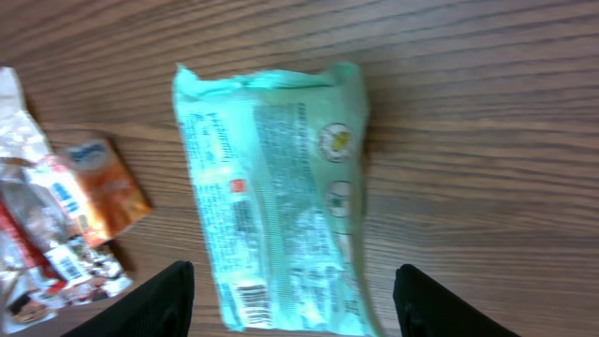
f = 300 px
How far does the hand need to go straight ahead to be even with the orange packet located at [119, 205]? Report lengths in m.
0.135 m more.
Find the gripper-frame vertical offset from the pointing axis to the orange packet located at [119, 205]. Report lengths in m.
Move 0.058 m down.
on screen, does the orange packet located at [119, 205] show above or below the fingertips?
The orange packet located at [119, 205] appears above the fingertips in the image.
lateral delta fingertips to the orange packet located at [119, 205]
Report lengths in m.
Close to 0.143 m to the left.
